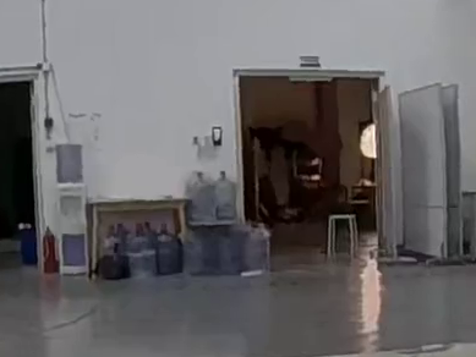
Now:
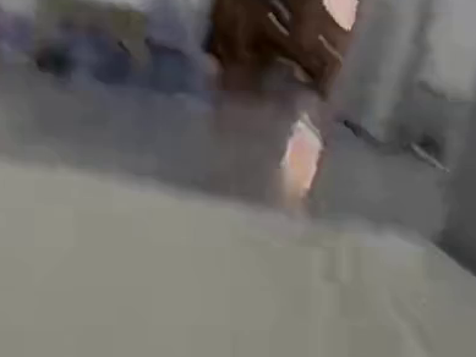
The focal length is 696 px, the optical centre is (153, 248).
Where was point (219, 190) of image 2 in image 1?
[299, 349]
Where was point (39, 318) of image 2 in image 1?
out of view
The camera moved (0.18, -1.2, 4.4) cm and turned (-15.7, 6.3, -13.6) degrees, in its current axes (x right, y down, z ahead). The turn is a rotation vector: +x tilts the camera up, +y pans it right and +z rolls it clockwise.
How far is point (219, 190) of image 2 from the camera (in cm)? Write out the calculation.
Same point in image 1: (299, 349)
Lens distortion: small
Corrected for the turn = (299, 349) rotated by (15.7, -6.3, 13.6) degrees = (215, 181)
Disparity in y = 181 − 190 = -9 px, too small to triangulate
Depth by eye ≈ 377.7 cm
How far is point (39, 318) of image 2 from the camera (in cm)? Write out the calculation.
Same point in image 1: out of view, so can't triangulate
Depth by eye ≈ 78.9 cm
